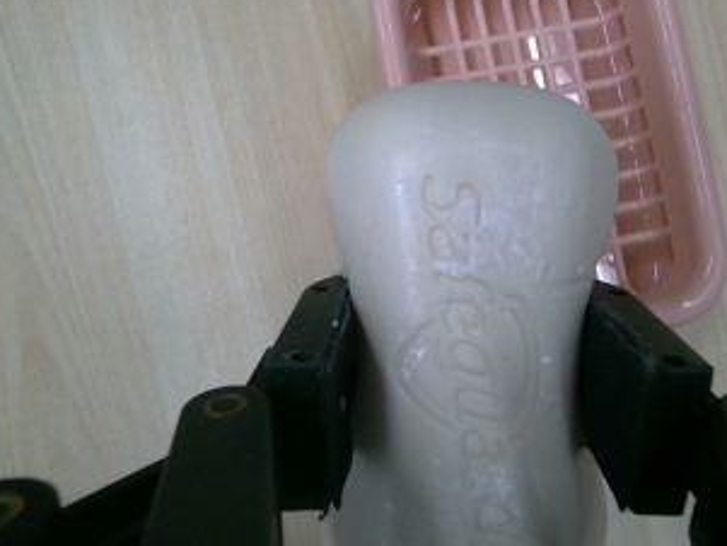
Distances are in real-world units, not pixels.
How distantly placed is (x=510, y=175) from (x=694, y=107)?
0.110 m

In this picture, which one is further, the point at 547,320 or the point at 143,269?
the point at 143,269

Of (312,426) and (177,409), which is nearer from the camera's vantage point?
(312,426)

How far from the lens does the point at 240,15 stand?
182 millimetres

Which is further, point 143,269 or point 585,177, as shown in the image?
point 143,269

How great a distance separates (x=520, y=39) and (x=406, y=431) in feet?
0.444

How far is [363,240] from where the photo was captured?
0.238ft

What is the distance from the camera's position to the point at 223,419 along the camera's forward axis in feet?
0.207

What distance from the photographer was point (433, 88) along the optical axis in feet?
0.243

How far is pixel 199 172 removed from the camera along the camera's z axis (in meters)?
0.181

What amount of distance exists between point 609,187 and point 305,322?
0.155ft

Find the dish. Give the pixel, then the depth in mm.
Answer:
(573, 71), 158 mm

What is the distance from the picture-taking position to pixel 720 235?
136 mm

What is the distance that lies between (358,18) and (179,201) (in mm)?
86

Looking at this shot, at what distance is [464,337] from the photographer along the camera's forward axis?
6.6 centimetres

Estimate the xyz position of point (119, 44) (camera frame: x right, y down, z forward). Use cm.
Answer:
(-8.2, -7.7, 18.5)

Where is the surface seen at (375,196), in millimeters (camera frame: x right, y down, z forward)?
(2, -10, 71)

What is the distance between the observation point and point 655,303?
0.140 meters
